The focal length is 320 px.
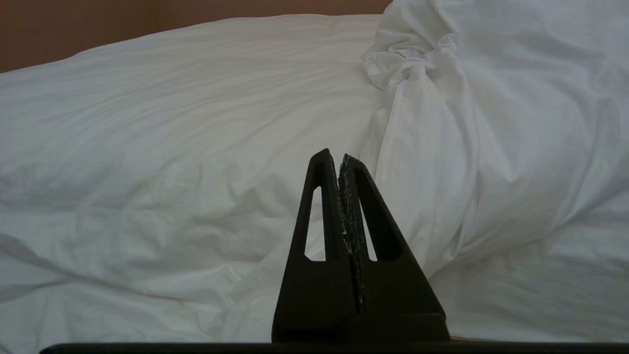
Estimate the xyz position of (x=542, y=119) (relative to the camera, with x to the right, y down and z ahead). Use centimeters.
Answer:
(25.0, -6.6, 34.8)

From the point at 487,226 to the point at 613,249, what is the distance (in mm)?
172

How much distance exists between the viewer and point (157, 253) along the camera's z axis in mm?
410

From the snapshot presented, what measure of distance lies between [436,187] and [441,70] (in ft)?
0.606

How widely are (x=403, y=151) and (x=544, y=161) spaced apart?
155 millimetres

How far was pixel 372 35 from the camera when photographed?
1.060 meters

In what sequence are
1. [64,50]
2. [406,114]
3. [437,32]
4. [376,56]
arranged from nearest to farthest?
[406,114] → [437,32] → [376,56] → [64,50]

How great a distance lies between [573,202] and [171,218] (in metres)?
0.471

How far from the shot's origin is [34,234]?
0.435 meters

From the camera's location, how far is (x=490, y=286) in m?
0.424

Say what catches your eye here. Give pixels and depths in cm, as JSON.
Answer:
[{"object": "twisted ridge", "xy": [418, 83], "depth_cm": 39.2}]

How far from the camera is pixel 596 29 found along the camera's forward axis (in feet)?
1.247

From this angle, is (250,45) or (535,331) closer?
(535,331)

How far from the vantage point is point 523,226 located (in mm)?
350

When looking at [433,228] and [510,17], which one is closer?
[433,228]

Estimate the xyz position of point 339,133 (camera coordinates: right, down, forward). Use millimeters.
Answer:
(32, -61, 425)

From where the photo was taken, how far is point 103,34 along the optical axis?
1.867 metres

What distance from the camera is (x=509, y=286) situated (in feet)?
1.375
